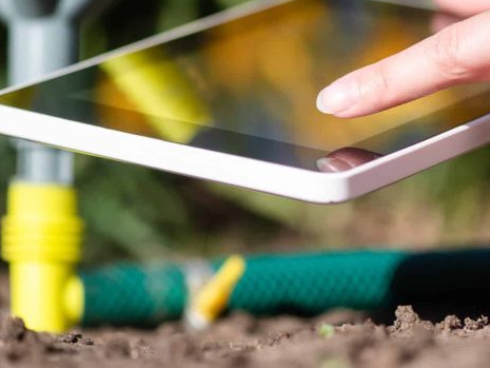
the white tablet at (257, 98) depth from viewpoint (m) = 0.540
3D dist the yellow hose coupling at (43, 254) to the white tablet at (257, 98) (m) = 0.099
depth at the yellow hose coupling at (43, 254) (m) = 0.550
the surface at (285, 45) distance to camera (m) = 0.602
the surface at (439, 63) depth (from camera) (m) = 0.487
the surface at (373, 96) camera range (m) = 0.486
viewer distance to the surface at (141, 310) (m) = 0.626
